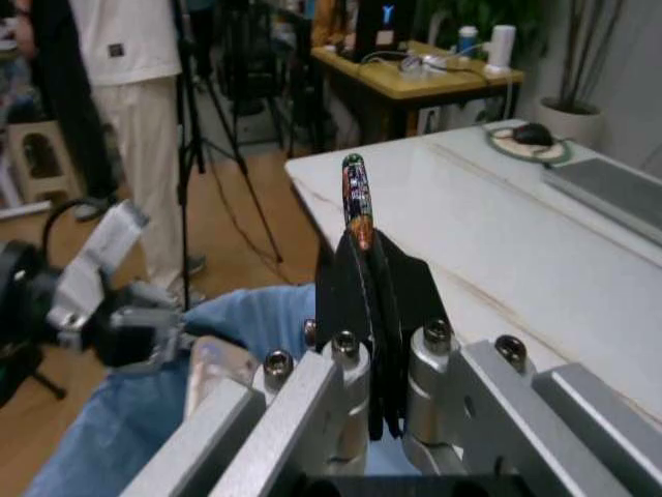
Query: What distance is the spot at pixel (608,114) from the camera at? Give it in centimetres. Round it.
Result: roughly 221 centimetres
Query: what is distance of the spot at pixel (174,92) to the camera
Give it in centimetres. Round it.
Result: roughly 127 centimetres
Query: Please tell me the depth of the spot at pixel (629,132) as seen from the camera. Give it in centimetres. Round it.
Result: roughly 212 centimetres
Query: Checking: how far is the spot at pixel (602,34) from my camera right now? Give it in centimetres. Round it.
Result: roughly 213 centimetres
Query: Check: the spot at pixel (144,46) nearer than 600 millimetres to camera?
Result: no
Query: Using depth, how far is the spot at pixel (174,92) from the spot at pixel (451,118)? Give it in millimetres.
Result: roughly 2144 millimetres
